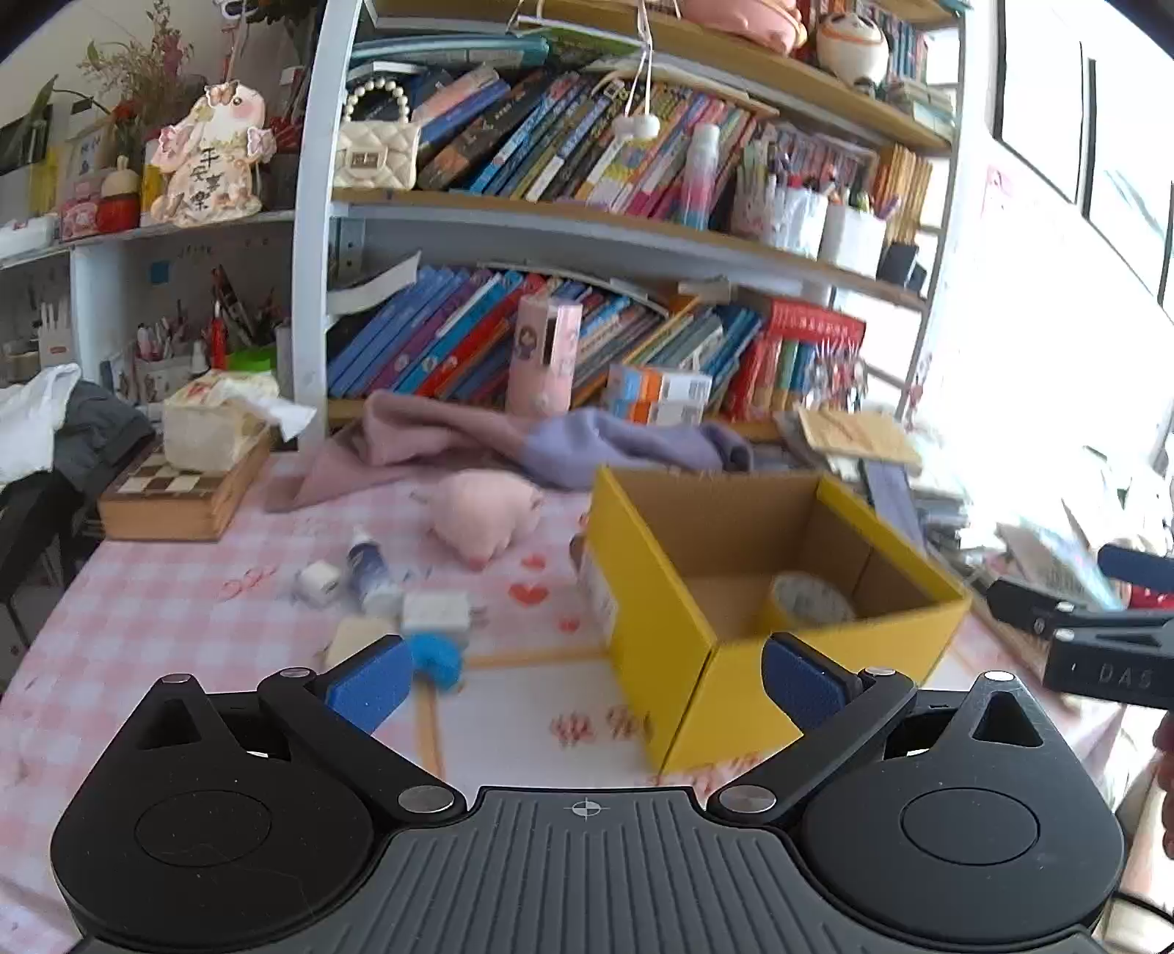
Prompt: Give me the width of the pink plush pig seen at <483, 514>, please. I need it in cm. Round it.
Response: 10 cm.

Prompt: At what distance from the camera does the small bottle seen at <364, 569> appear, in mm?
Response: 415 mm.

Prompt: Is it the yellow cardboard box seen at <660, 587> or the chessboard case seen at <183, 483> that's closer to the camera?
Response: The yellow cardboard box.

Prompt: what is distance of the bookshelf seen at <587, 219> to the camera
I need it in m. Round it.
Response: 0.63 m.

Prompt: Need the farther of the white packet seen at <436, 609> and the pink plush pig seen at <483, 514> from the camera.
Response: The pink plush pig.

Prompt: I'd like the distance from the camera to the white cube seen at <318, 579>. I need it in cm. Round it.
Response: 40 cm.

